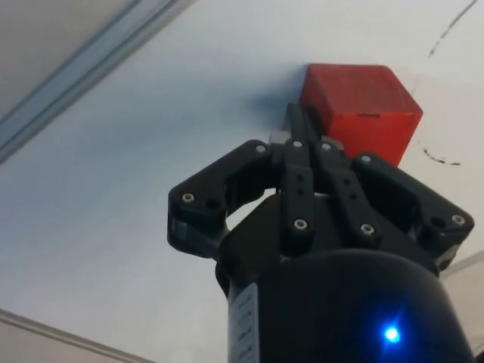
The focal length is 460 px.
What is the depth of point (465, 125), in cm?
31.8
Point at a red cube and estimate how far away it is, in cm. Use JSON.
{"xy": [361, 109], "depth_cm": 23.4}
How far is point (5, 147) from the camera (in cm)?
27.7
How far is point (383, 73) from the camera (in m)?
0.260
